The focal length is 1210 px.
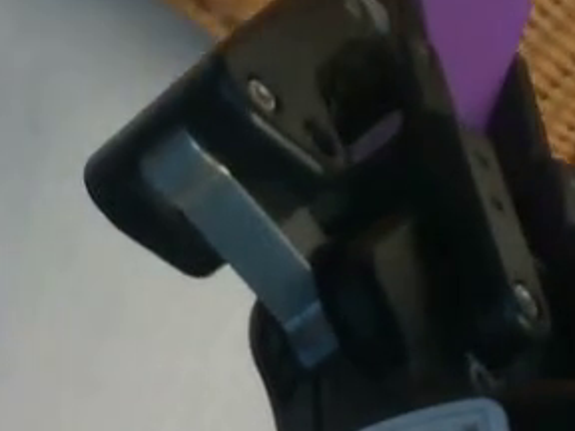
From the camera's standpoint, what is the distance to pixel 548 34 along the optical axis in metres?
0.435

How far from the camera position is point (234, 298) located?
0.460 meters

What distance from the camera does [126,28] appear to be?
39.8cm

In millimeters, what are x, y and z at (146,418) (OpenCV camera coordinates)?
(-55, 79, 471)

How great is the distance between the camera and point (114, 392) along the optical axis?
46.1 cm

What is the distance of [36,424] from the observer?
456mm

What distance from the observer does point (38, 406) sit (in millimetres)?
453

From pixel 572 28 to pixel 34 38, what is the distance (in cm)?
18.9

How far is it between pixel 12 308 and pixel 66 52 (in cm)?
9.7

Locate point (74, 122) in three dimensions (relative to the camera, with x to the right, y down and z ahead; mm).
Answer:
(-71, -31, 406)

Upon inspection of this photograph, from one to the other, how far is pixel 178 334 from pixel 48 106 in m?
0.106

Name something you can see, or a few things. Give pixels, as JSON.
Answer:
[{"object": "block", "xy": [474, 16]}]

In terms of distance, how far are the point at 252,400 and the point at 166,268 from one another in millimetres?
75

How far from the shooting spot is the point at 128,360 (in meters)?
0.456

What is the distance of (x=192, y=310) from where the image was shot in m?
0.456

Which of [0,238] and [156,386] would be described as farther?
[156,386]
